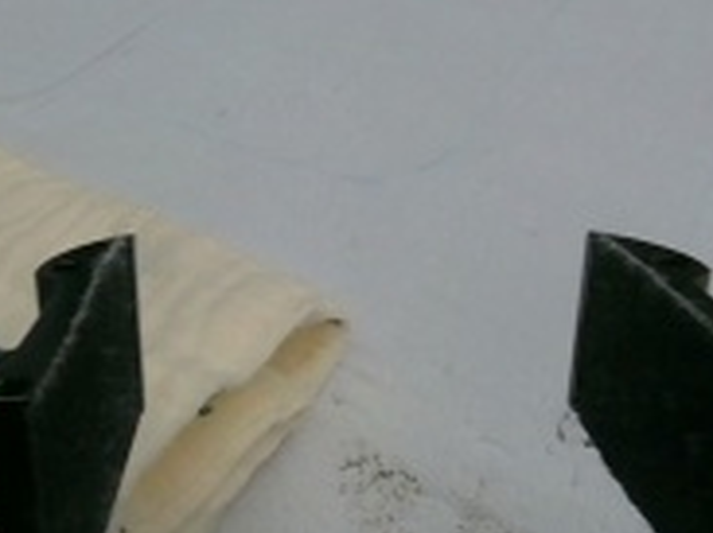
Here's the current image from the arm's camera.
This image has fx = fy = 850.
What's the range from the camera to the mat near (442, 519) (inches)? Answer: 6.9 inches from the camera.
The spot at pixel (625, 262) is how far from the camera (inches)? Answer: Its depth is about 3.8 inches.
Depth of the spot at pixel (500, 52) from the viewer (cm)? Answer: Looks like 31.2 centimeters.
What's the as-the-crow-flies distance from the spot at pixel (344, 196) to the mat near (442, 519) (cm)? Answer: About 10.5 centimeters, straight-line.
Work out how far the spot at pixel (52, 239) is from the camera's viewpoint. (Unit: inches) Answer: Close to 7.7 inches.
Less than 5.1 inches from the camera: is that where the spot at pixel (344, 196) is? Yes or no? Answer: No.
